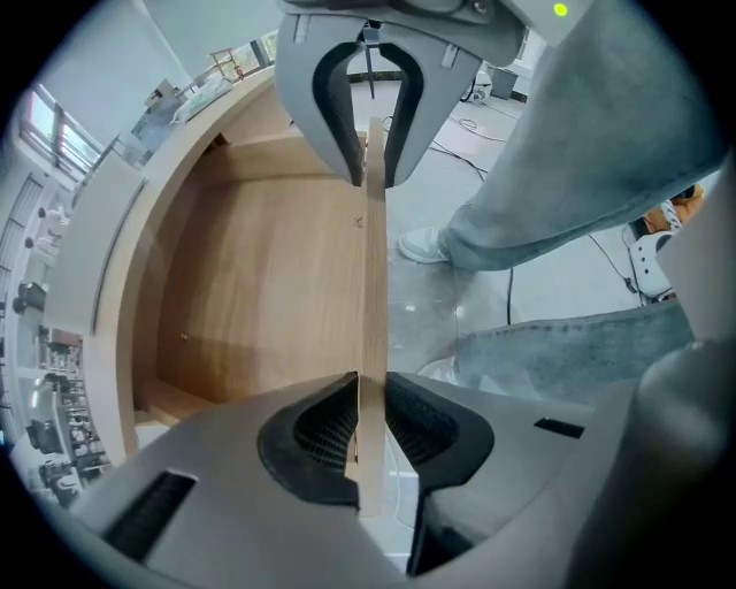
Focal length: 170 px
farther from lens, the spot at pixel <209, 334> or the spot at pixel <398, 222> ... The spot at pixel <398, 222>.
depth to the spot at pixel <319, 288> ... 0.150 m.
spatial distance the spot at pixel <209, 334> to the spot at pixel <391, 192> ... 0.665 m.
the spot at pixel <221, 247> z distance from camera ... 0.157 m.
